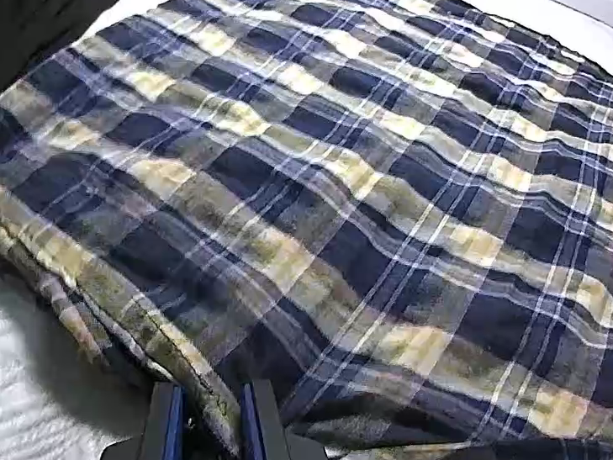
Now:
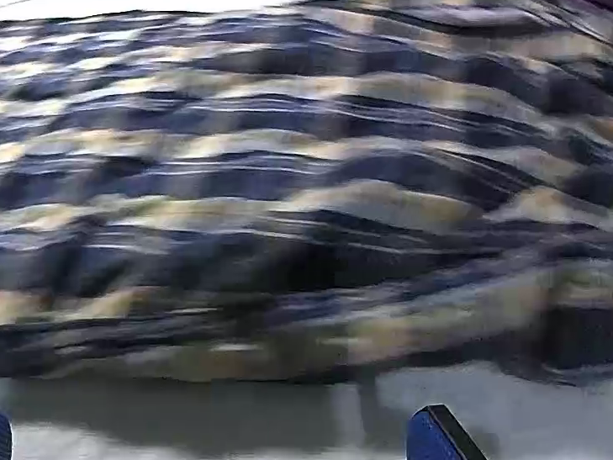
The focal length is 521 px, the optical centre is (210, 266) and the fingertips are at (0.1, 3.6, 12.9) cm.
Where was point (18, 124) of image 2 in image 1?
[492, 131]
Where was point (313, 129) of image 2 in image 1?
out of view
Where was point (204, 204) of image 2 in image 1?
out of view
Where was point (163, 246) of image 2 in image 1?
out of view
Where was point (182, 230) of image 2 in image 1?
out of view
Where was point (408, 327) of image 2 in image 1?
out of view
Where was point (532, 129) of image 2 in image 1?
out of view
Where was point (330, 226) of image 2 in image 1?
out of view
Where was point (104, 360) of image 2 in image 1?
out of view
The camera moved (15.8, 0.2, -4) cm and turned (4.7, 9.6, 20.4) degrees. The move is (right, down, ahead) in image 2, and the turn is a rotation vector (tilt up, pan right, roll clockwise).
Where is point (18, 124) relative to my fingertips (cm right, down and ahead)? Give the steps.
In image 1: (492, 131)
Lens distortion: too large to triangulate
Estimated depth ≈ 24.7 cm
Right of the camera ≈ -9.8 cm
Down from the camera ≈ -7.2 cm
From the fingertips = (right, down, depth) - fingertips = (-9.8, -7.2, 24.7) - (0.1, 3.6, 12.9) = (-9.9, -10.8, 11.8) cm
Between the fingers? no
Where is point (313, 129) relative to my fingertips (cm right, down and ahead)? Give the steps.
In image 1: out of view, so can't triangulate
Estimated depth ≈ 19.8 cm
Right of the camera ≈ 4.1 cm
Down from the camera ≈ -5.4 cm
From the fingertips = (right, down, depth) - fingertips = (4.1, -5.4, 19.8) - (0.1, 3.6, 12.9) = (4.0, -9.0, 6.9) cm
Between the fingers? no
